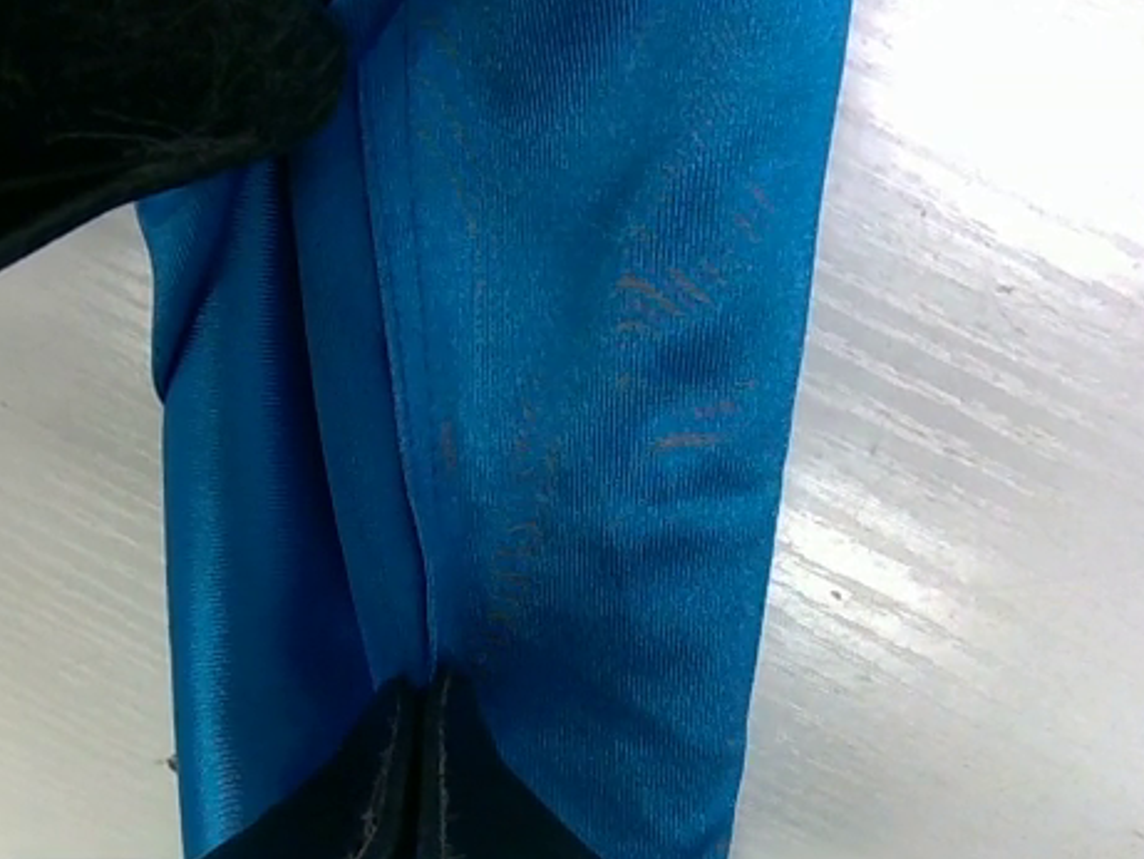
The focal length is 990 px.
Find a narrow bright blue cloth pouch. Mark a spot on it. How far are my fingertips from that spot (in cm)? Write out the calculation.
Where the fingertips would meet: pixel (427, 700), depth ≈ 14.9 cm
Narrow bright blue cloth pouch: pixel (482, 341), depth ≈ 13.3 cm
Ahead = object depth − fingertip depth = 13.3 − 14.9 = -1.6 cm
Right of the fingertips ≈ 0.8 cm
Down from the fingertips ≈ -5.1 cm
Distance = √(ahead² + right² + down²) = √((-1.6)² + 0.8² + (-5.1)²) = 5.4 cm
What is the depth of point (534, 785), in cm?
15.3
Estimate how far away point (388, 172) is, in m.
0.13
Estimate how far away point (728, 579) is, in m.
0.14
